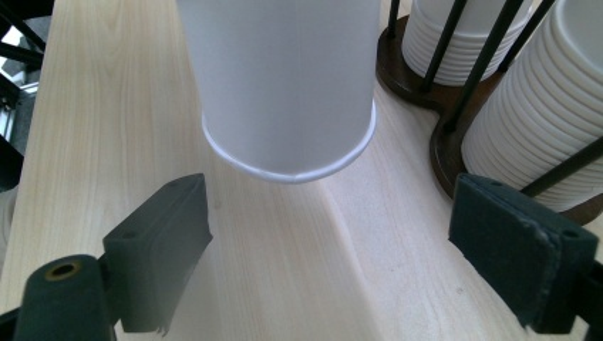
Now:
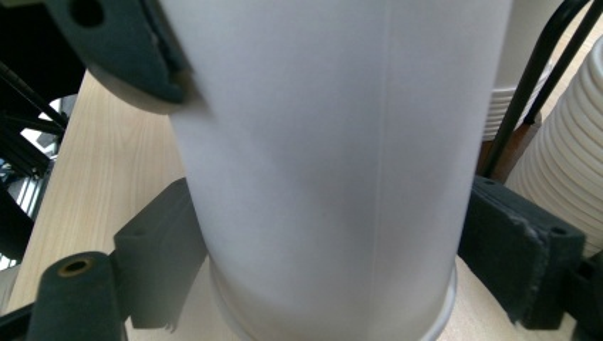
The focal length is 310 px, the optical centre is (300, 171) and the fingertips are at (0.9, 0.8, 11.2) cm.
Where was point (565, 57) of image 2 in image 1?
[543, 6]
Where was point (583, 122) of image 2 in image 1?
[544, 77]
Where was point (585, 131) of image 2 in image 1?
[545, 86]
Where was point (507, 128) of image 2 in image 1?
[475, 76]
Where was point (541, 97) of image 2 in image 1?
[516, 45]
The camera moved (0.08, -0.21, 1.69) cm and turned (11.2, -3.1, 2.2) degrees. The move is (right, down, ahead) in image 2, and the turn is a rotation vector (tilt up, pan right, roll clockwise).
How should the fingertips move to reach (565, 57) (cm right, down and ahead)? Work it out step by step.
In image 1: (543, 6)
Lens distortion: small
Corrected for the turn = (543, 6) rotated by (-11.2, 3.1, -2.2) degrees = (544, 63)
Disparity in x = 544 − 565 = -21 px
Pixels from centre = 544 − 300 = 244 px
Depth = (focal length × move right − pixels from centre × move ahead) ÷ disparity = (310 × 0.08 − 244 × 1.69) ÷ (-21) = (24.8 − 412.36) ÷ (-21) = -387.56 ÷ (-21) = 18.5 cm
Right of the camera ≈ 16.0 cm
Down from the camera ≈ -6.8 cm
From the fingertips = (right, down, depth) − fingertips = (16.0, -6.8, 18.5) − (0.9, 0.8, 11.2) = (15.1, -7.6, 7.3) cm
Between the fingers? no
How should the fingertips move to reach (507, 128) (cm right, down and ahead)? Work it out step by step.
In image 1: (475, 76)
Lens distortion: small
Corrected for the turn = (475, 76) rotated by (-11.2, 3.1, -2.2) degrees = (487, 131)
Disparity in x = 487 − 507 = -20 px
Pixels from centre = 487 − 300 = 187 px
Depth = (focal length × move right − pixels from centre × move ahead) ÷ disparity = (310 × 0.08 − 187 × 1.69) ÷ (-20) = (24.8 − 316.03) ÷ (-20) = -291.23 ÷ (-20) = 14.6 cm
Right of the camera = (x − centre x) × depth ÷ focal length = (507 − 300) × 14.6 ÷ 310 = 9.7 cm
Down from the camera = (y − centre y) × depth ÷ focal length = (128 − 171) × 14.6 ÷ 310 = -2.0 cm
From the fingertips = (right, down, depth) − fingertips = (9.7, -2.0, 14.6) − (0.9, 0.8, 11.2) = (8.8, -2.8, 3.4) cm
Between the fingers? no
